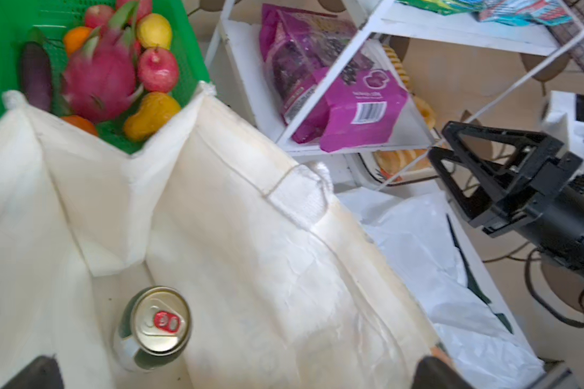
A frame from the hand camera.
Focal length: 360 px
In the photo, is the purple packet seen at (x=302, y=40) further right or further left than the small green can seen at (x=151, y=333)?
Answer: right
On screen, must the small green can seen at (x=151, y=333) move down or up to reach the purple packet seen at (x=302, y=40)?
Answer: up
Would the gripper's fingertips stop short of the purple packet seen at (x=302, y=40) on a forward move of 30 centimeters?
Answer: Yes.
